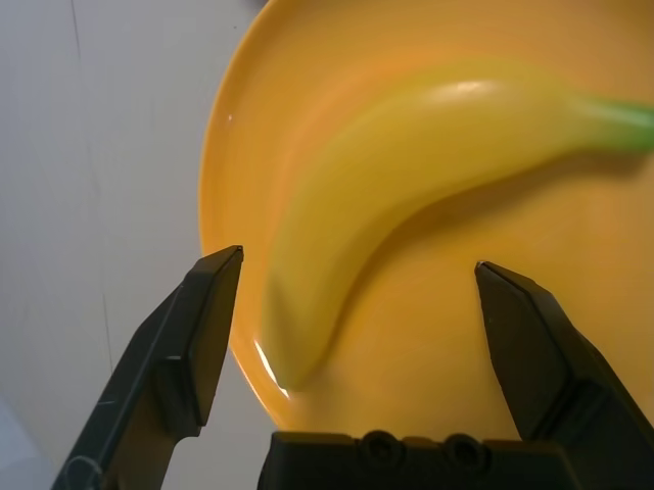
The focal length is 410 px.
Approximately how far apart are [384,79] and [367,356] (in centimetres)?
10.5

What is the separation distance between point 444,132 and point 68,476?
11.4cm

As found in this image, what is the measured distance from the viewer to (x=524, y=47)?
112 mm

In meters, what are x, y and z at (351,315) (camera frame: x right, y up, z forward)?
(0.010, -0.028, 0.163)

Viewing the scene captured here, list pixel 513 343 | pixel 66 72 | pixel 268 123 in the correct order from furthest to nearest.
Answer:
pixel 66 72, pixel 268 123, pixel 513 343

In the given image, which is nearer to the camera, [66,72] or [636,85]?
[636,85]

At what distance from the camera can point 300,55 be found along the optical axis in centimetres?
15.3

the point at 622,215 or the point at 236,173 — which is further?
the point at 236,173

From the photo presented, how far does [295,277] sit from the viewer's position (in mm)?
148

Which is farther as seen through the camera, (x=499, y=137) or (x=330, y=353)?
(x=330, y=353)

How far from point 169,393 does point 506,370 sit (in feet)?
0.26

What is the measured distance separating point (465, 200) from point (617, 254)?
1.71 inches

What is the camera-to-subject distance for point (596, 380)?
7.3 cm

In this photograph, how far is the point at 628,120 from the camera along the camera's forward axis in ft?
0.32

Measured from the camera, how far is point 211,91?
19.2cm

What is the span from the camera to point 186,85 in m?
0.20

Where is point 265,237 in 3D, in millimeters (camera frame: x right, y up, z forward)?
(-27, 4, 182)

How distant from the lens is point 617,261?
10.8cm

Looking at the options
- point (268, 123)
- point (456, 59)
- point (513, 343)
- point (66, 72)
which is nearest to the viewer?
point (513, 343)

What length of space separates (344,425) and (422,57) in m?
0.14

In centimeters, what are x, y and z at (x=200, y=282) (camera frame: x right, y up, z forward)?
(-3.0, -0.9, 9.8)

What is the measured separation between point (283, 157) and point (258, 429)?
14.3 centimetres

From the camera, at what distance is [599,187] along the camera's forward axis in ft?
0.36
